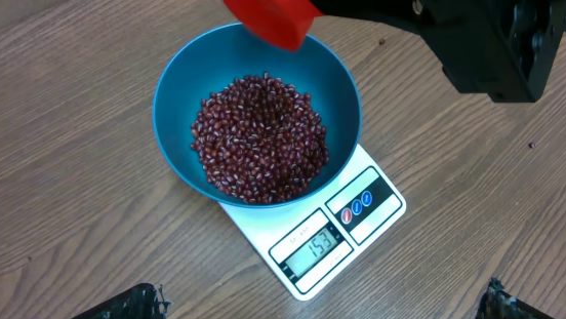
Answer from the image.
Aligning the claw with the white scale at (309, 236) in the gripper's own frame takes 14 mm to the left and 116 mm down.
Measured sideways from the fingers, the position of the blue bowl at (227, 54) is 90 mm to the left.
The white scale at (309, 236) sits 327 mm from the camera.
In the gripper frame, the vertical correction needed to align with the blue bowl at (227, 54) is 46 mm up.
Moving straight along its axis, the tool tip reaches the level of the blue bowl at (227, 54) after 262 mm.
